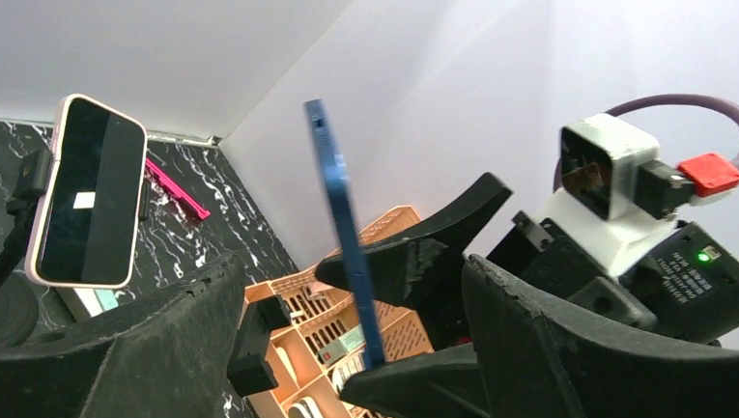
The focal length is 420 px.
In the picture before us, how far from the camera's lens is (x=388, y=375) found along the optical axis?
0.170 meters

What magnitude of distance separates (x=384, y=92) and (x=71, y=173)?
2.059 ft

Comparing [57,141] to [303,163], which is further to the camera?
[303,163]

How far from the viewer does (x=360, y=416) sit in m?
0.673

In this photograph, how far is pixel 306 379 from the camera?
609 millimetres

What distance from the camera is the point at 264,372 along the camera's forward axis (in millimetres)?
246

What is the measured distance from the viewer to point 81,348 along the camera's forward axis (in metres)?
0.065

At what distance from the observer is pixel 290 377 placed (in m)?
0.591

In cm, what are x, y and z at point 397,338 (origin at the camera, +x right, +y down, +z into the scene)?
(5.3, 24.8, 79.9)

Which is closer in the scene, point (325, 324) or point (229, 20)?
point (229, 20)

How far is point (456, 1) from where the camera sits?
780 mm

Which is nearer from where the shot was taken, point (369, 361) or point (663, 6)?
point (369, 361)

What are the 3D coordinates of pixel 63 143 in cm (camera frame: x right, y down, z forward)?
(-23.1, -5.0, 30.6)

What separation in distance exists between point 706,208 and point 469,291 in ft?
2.233

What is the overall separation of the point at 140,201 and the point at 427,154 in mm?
554

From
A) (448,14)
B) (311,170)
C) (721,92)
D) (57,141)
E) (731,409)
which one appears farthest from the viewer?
(311,170)

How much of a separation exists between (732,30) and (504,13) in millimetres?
327

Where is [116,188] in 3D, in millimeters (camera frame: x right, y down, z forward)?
(-212, -17, 342)

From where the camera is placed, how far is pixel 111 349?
6.8 cm

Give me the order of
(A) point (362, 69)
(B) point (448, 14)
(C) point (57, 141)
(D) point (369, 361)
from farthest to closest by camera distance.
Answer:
(A) point (362, 69)
(B) point (448, 14)
(C) point (57, 141)
(D) point (369, 361)

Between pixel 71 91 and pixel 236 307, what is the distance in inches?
27.02

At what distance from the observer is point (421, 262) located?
0.826 ft

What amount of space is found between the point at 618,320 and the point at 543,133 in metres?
0.620
